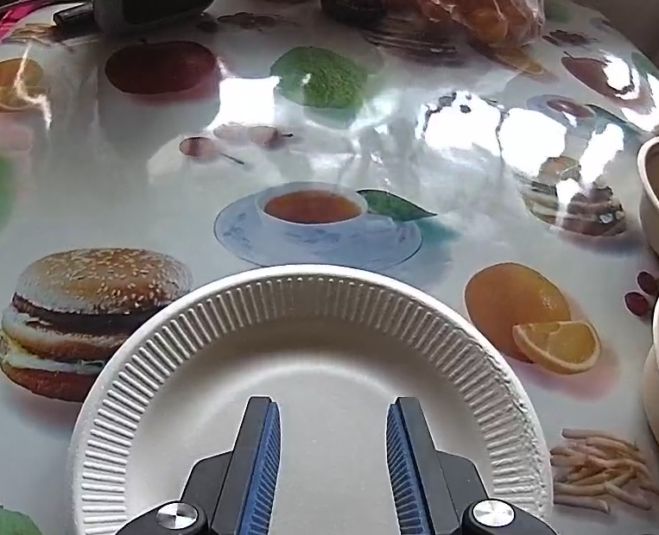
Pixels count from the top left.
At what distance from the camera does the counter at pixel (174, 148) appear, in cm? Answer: 30.2 cm
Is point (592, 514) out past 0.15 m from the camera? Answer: Yes
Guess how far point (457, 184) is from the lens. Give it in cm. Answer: 32.5 cm
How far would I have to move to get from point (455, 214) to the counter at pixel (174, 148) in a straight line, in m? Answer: 0.171 m
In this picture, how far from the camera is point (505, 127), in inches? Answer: 15.0 in
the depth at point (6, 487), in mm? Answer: 169 mm
